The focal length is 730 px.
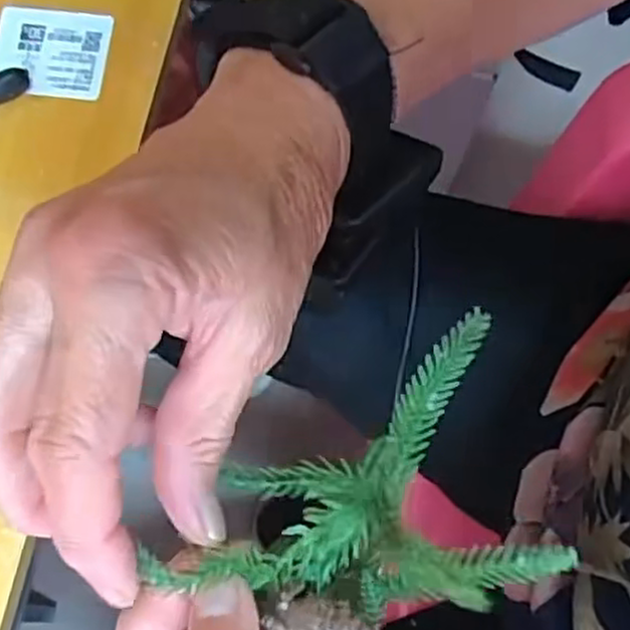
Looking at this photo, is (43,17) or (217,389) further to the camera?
(43,17)

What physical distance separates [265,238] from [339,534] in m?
0.08

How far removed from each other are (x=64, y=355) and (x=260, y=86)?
9.2 cm

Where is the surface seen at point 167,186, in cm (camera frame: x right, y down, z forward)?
(-3.4, -2.9, 16.8)

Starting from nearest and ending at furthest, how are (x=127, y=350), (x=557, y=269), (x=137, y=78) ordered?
(x=127, y=350) < (x=137, y=78) < (x=557, y=269)

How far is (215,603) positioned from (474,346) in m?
0.10

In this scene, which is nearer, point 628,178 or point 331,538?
point 331,538

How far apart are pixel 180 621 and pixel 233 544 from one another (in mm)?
29

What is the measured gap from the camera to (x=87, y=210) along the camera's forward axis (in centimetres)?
16.0

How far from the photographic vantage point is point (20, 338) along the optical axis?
16.3 cm

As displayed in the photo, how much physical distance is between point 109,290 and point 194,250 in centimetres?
2.3

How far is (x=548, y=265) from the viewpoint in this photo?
436mm

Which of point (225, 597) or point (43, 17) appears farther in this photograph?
point (43, 17)

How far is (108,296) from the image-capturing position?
15.3cm

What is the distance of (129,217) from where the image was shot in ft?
0.52

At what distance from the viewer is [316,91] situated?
0.20 meters

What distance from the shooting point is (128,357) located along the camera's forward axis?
0.511 ft

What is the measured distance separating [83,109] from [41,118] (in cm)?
2.1

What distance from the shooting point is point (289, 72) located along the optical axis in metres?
0.20

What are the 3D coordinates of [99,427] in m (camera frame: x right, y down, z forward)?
(-0.046, 0.024, 0.152)

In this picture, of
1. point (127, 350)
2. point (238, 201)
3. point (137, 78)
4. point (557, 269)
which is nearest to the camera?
point (127, 350)

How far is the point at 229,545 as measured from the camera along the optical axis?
186mm

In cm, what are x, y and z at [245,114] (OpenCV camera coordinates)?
(-1.8, -5.2, 19.3)
